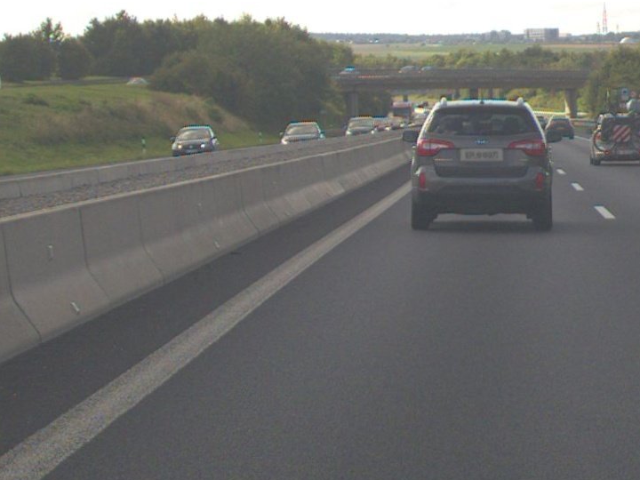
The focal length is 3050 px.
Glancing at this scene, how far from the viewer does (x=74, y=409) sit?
15.8 m

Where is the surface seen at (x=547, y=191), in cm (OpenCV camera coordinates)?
(281, -60, 3774)

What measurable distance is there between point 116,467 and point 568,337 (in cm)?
759

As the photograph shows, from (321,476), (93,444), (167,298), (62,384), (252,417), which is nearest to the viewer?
(321,476)

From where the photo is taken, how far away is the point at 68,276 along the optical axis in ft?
69.6

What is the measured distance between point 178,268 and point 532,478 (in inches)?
545

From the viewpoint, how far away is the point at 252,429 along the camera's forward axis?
14558 millimetres

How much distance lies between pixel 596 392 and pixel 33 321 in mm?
4119

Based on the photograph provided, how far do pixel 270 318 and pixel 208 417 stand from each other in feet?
23.7

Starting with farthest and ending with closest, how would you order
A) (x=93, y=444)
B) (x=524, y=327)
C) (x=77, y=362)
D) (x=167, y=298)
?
(x=167, y=298), (x=524, y=327), (x=77, y=362), (x=93, y=444)

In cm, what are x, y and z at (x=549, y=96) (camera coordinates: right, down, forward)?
(289, -180, 3833)

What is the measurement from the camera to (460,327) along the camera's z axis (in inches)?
844

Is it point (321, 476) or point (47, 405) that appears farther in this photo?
point (47, 405)

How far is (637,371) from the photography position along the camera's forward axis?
17.8m

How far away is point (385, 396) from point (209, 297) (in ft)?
27.5

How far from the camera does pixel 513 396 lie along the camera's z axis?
16066 mm

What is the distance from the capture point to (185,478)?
12700mm

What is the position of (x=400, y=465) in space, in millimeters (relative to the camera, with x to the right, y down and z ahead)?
(348, 968, 13190)

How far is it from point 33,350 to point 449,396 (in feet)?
10.8

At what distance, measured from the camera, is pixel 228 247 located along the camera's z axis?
99.8ft

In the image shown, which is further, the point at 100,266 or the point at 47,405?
the point at 100,266

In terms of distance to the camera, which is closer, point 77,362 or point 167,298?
point 77,362

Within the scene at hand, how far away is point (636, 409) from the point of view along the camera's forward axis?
50.7ft
